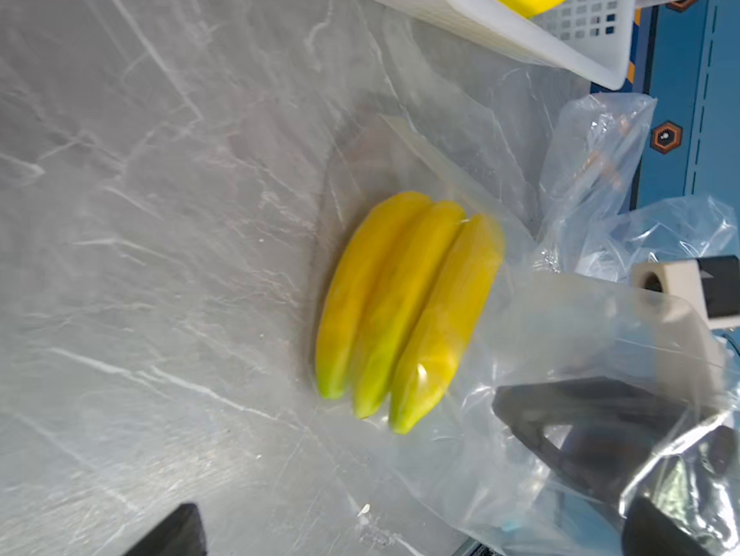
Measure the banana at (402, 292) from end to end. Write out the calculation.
Real size ≈ 13.1 cm
Edge pixels: (354, 401), (443, 202)
Size in the image = √((443 - 354)² + (401 - 202)²) = 218 px
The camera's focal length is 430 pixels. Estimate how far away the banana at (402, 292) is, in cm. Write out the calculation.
Distance = focal length · real size / size in the image = 430 · 13.1 / 218 = 25.8 cm
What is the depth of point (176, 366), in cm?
21.6
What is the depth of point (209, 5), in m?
0.208
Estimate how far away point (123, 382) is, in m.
0.198
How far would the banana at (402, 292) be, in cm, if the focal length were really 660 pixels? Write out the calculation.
Distance = focal length · real size / size in the image = 660 · 13.1 / 218 = 39.7 cm
